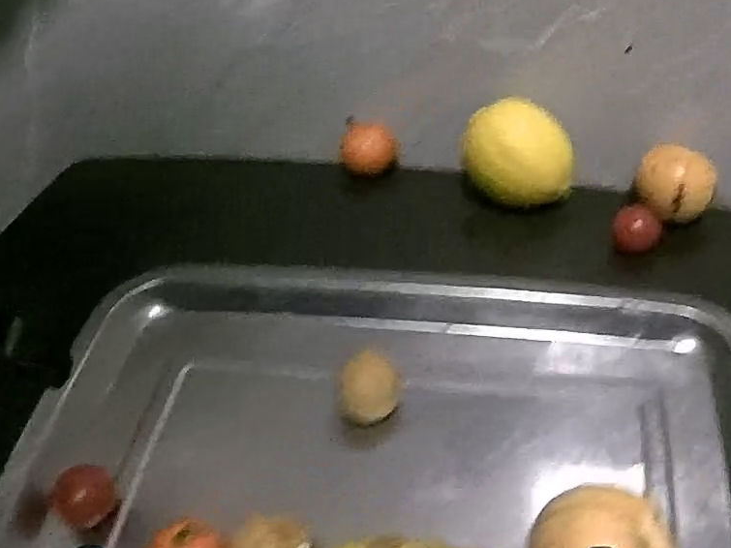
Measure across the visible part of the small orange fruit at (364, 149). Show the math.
Actual size ~ 3.5 cm
Opposite edges: (338, 147), (398, 152)
Apparent size = sqrt((398 - 338)**2 + (152 - 147)**2) = 60 px
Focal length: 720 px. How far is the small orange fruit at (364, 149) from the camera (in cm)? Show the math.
Depth = focal length * actual size / apparent size = 720 * 3.5 / 60 = 42.0 cm
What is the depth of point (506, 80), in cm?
36.6
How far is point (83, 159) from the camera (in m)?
0.489
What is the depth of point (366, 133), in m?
0.405
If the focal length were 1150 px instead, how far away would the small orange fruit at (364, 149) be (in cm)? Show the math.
Depth = focal length * actual size / apparent size = 1150 * 3.5 / 60 = 67.1 cm
